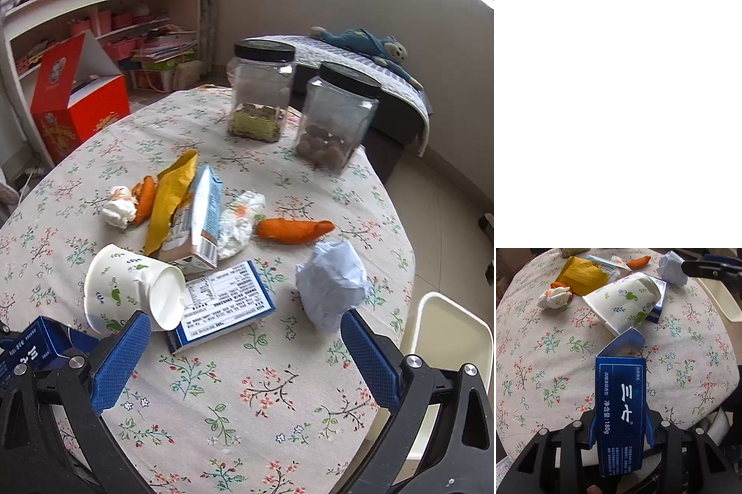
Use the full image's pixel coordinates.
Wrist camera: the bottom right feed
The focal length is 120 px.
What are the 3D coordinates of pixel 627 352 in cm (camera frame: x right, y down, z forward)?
(1.2, -2.5, 16.1)

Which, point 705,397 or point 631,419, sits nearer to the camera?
point 631,419

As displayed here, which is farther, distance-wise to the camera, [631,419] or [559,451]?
[559,451]

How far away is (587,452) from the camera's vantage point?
0.14 m

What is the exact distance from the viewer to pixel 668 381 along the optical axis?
0.517 feet

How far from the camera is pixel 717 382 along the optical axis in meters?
0.16

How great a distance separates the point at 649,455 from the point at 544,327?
0.27 metres

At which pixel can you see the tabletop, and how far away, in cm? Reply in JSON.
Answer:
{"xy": [547, 361], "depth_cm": 15.3}

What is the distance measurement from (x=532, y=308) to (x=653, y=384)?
0.903 ft

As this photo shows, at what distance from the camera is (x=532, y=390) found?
145 mm

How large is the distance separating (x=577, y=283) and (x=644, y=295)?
130 millimetres

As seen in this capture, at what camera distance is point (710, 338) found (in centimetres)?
17.5

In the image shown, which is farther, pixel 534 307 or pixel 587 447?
pixel 534 307

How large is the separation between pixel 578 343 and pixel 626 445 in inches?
5.60

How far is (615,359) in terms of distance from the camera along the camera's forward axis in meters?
0.09

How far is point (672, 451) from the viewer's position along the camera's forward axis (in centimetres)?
4.9

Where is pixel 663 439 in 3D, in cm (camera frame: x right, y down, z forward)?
(3.0, 4.5, 6.3)

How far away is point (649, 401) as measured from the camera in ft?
0.50
